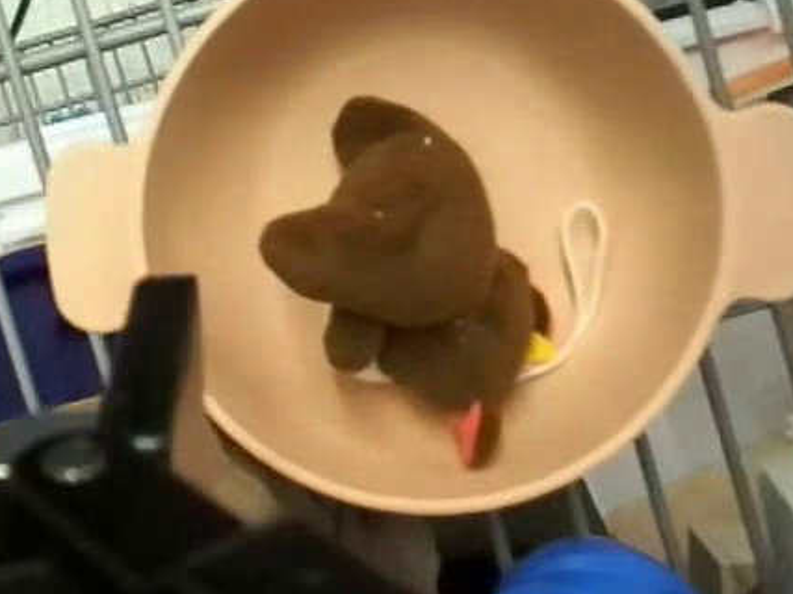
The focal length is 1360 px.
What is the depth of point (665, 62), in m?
0.264
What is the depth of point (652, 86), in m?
0.272
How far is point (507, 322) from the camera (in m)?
0.286
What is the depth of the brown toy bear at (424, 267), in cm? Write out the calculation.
True span ≈ 4.6 cm
Edges: (351, 372), (482, 185)
Span in the image = √((482 - 351)² + (372 - 185)²) = 228 px
Depth = focal length × true span / span in the image = 1360 × 4.6 / 228 = 27.4 cm
